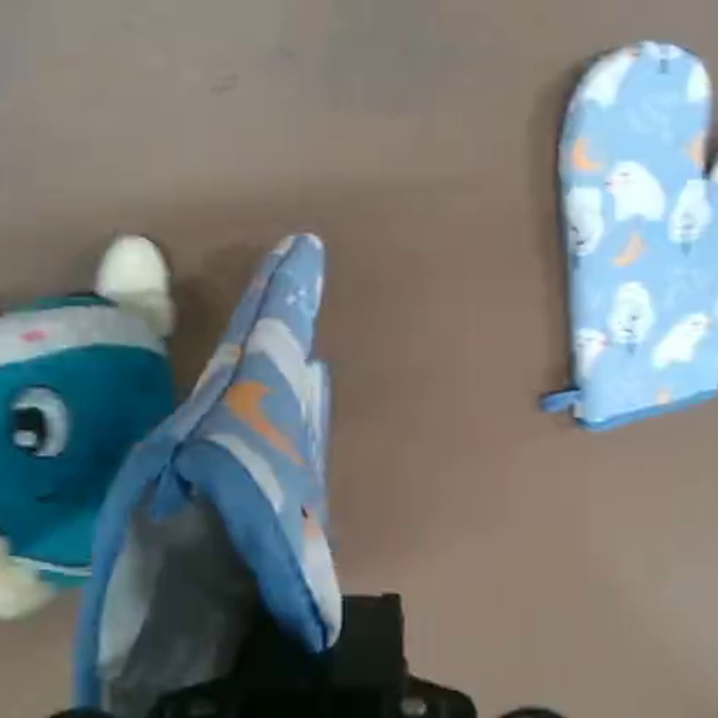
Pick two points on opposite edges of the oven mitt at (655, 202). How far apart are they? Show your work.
True span: about 25.7 cm
Endpoints: (600, 429), (692, 55)
Apparent span = sqrt((692 - 600)^2 + (429 - 55)^2) = 385 px
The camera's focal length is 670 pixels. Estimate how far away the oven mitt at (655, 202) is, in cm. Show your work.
Depth = focal length * true span / apparent span = 670 * 25.7 / 385 = 44.7 cm
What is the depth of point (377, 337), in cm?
45.2
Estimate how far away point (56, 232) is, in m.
0.37
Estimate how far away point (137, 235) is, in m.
0.38
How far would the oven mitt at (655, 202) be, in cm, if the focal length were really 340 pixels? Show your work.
Depth = focal length * true span / apparent span = 340 * 25.7 / 385 = 22.7 cm
